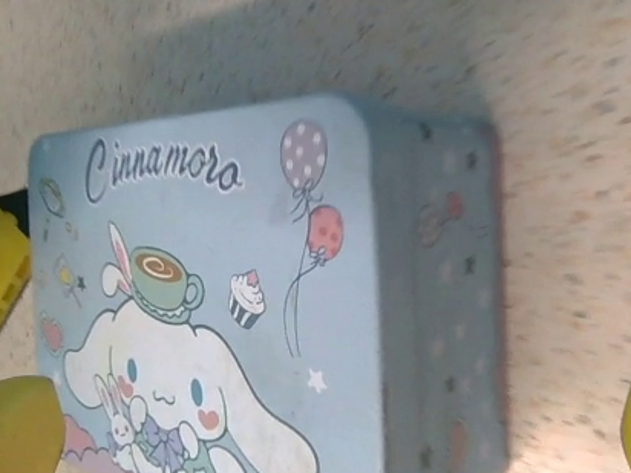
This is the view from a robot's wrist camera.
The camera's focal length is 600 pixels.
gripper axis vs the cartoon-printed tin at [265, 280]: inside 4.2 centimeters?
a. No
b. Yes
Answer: b
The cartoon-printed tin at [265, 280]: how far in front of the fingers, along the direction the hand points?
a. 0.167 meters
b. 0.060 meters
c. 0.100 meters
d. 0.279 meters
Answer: b
